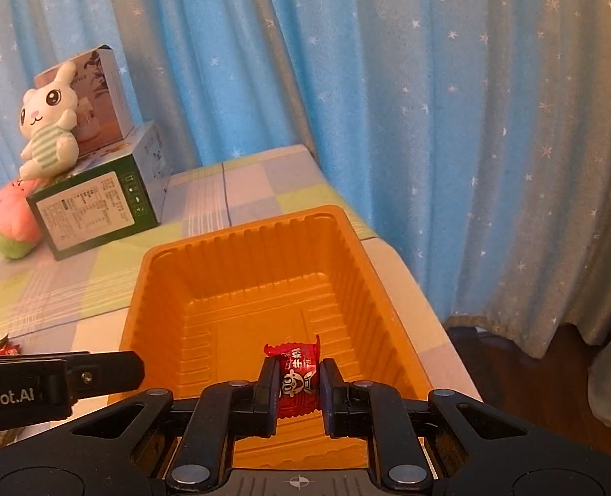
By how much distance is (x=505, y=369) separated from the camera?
1.081 metres

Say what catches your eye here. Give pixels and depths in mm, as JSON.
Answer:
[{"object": "red wrapped candy", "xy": [296, 380], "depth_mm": 128}]

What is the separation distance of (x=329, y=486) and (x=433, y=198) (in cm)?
88.5

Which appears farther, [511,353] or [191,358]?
[511,353]

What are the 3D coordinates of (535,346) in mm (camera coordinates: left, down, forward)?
(-781, 317, 1051)

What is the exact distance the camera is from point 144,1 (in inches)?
22.64

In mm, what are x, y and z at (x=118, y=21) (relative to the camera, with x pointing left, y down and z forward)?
(380, -480, 594)

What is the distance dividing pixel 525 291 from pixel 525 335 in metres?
0.179

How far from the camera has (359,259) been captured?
314mm

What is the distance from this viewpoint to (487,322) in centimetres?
116.0

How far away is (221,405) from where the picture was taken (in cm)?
8.0

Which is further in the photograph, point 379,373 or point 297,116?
point 297,116

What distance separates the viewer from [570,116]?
684 millimetres

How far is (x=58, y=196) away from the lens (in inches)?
19.27

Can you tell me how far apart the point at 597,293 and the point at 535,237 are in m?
0.386

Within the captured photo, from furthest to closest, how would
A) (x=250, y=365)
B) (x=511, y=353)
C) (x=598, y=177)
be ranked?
(x=511, y=353), (x=598, y=177), (x=250, y=365)

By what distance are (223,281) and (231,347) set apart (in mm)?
84

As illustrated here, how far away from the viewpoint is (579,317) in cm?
107.0
